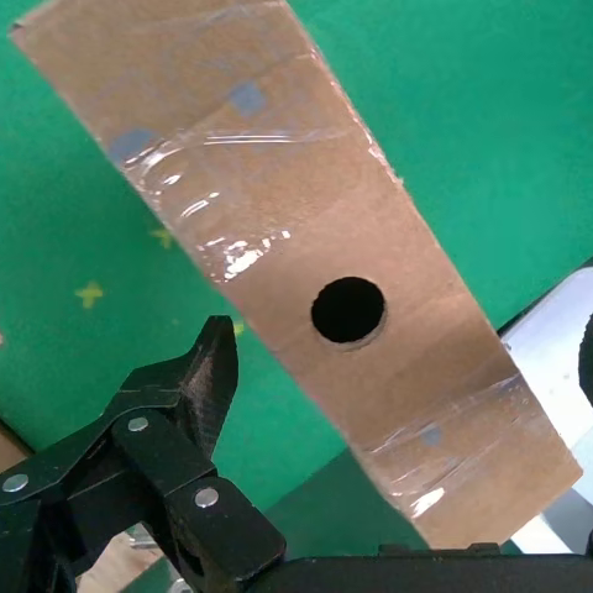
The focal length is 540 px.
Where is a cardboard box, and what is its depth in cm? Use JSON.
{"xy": [195, 83], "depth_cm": 11.4}
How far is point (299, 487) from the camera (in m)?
0.439
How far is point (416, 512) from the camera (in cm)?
15.3
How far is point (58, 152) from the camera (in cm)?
31.1
